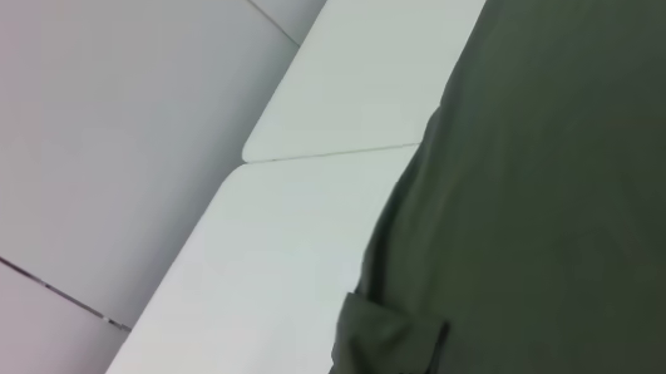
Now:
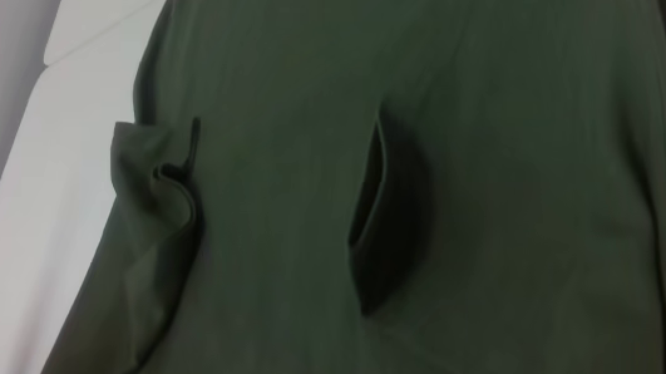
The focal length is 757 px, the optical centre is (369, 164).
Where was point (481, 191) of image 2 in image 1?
out of view
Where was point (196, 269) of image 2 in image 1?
out of view
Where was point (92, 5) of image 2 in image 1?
[310, 119]
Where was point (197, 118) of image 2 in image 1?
[446, 323]
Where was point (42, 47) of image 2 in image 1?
[242, 139]
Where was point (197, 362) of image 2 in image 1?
out of view
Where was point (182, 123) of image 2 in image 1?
[424, 319]
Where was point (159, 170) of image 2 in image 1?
out of view
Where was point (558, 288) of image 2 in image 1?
out of view
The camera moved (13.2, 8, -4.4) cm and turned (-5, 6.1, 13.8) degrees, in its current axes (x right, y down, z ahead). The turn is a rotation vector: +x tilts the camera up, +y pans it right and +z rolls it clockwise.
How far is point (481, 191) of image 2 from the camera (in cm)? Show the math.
Match in image 1: out of view, so can't triangulate
Depth by eye ≈ 30.2 cm
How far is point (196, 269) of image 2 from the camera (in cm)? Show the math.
Match in image 1: out of view, so can't triangulate
Depth by eye ≈ 45.0 cm
